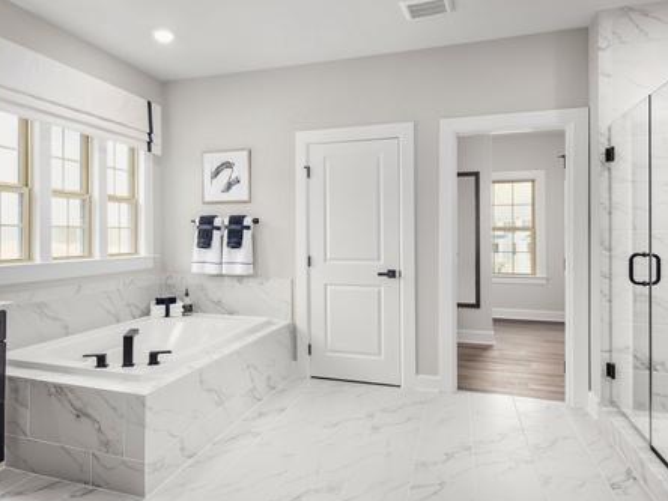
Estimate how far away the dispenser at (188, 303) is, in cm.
447.3
